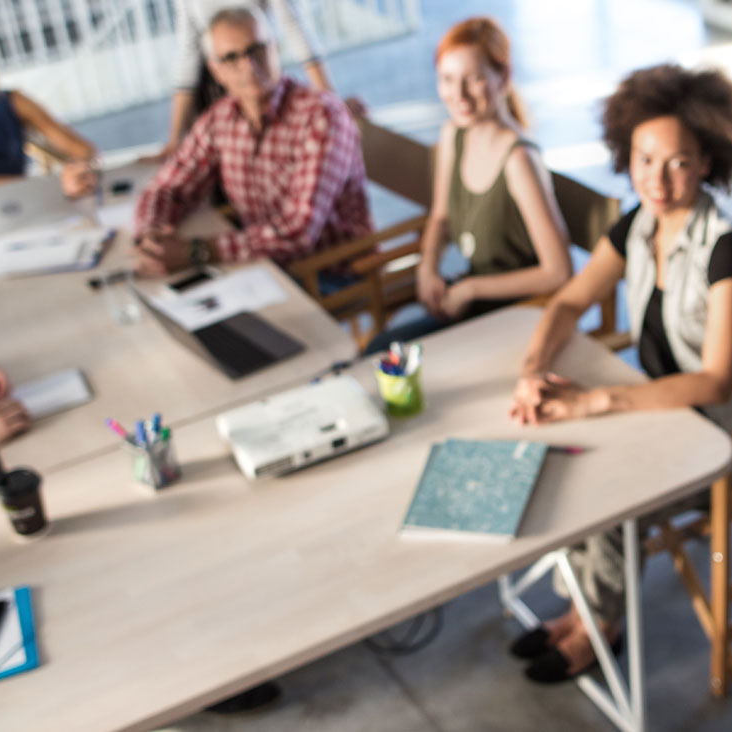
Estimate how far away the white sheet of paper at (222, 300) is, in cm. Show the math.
Endpoints: (159, 312), (282, 285)
Actual size ≈ 32.1 cm
Size in pixels = √((282 - 159)² + (312 - 285)²) = 126 px
Focal length ≈ 1210 px
Distance from the camera = focal length × actual size / size in pixels = 1210 × 32.1 / 126 = 308.3 cm
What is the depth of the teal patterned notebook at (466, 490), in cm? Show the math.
Endpoints: (401, 533), (548, 445)
Actual size ≈ 31.7 cm
Size in pixels = √((548 - 401)² + (533 - 445)²) = 171 px
Distance from the camera = focal length × actual size / size in pixels = 1210 × 31.7 / 171 = 224.3 cm
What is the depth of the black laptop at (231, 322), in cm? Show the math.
Endpoints: (168, 332), (284, 290)
Actual size ≈ 29.0 cm
Size in pixels = √((284 - 168)² + (332 - 290)²) = 123 px
Distance from the camera = focal length × actual size / size in pixels = 1210 × 29.0 / 123 = 285.3 cm
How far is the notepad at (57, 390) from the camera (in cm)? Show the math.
Endpoints: (22, 404), (88, 382)
Actual size ≈ 15.8 cm
Size in pixels = √((88 - 22)² + (404 - 382)²) = 70 px
Distance from the camera = focal length × actual size / size in pixels = 1210 × 15.8 / 70 = 273.1 cm
